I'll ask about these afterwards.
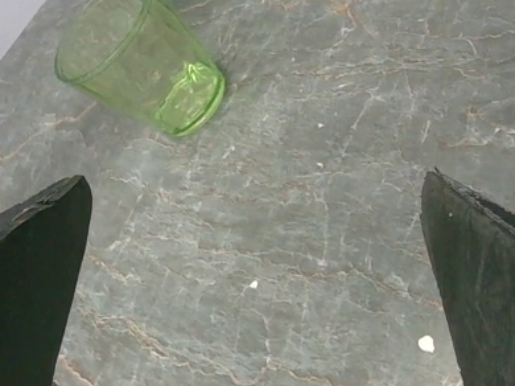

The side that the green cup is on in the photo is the left.
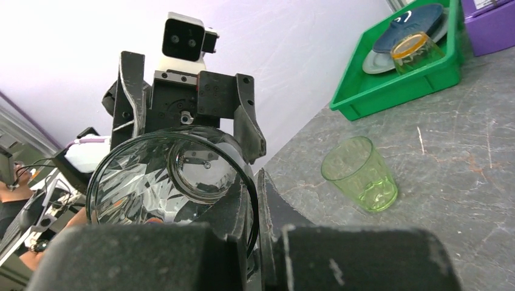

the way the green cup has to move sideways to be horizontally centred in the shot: left.
